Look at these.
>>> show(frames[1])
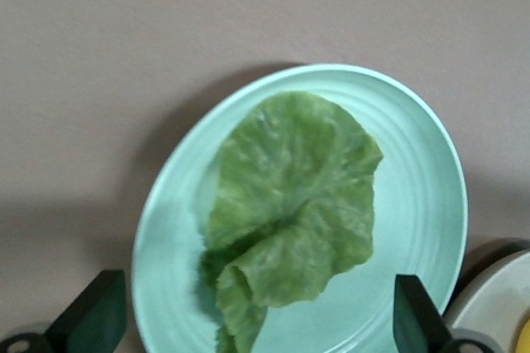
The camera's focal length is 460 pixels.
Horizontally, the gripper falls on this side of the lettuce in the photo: left
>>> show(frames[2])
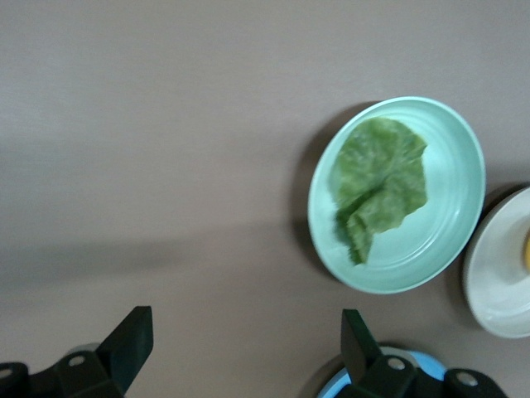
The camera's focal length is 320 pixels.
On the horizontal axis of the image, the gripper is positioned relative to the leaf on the left.
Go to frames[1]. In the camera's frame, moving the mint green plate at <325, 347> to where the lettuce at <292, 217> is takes 2.1 cm left, 8.5 cm up and 3.1 cm back.
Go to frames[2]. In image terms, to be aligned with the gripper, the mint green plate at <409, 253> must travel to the left.
